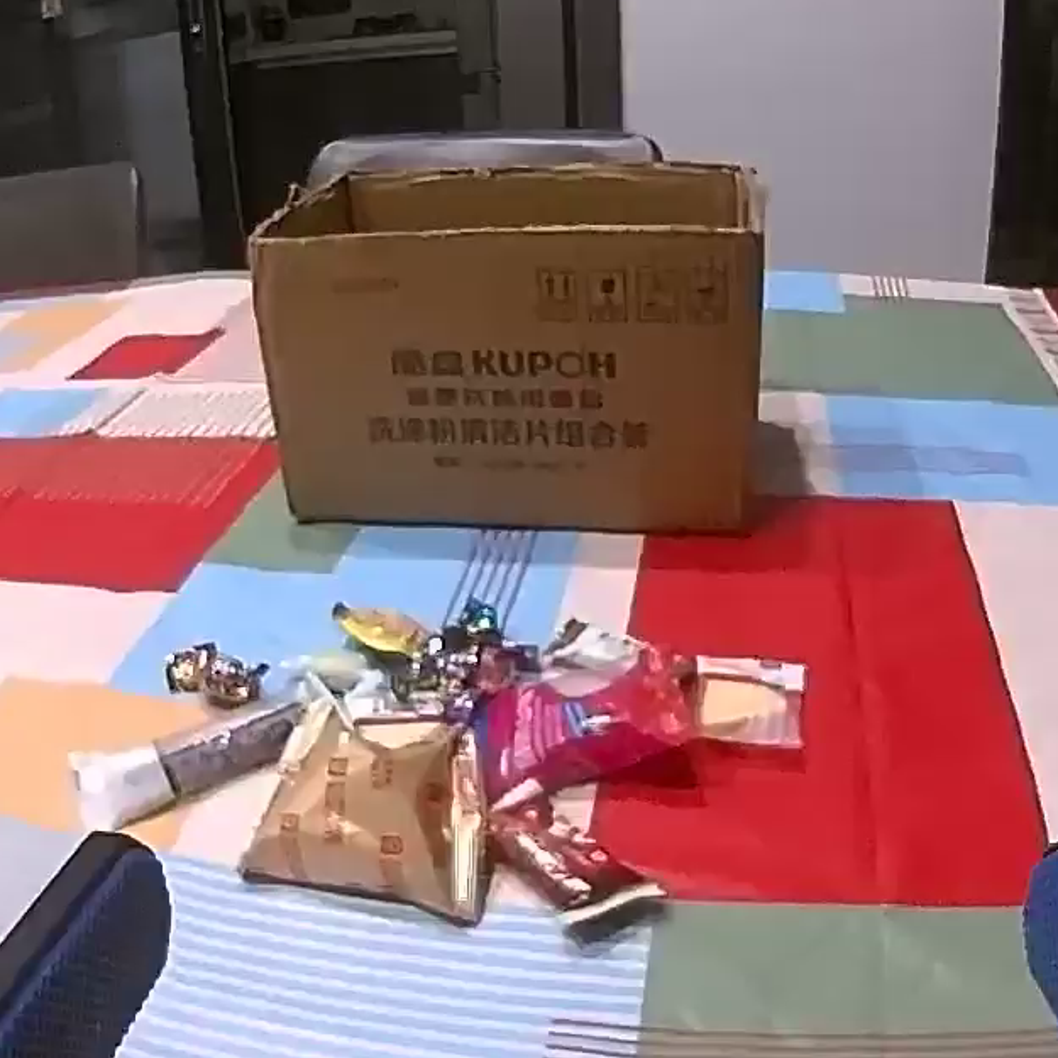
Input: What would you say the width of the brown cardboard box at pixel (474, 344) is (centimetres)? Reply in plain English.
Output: The brown cardboard box at pixel (474, 344) is roughly 22.8 cm across.
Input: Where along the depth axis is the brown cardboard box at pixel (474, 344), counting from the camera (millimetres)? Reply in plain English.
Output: The z-distance from the camera to the brown cardboard box at pixel (474, 344) is 457 mm.
